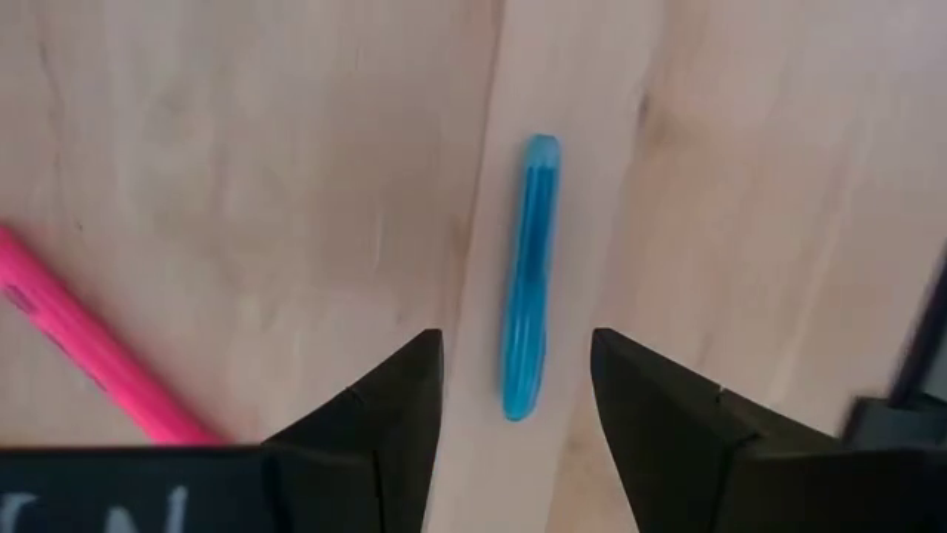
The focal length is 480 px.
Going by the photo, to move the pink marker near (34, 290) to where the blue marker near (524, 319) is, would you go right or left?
right
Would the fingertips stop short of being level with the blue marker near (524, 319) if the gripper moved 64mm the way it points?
no
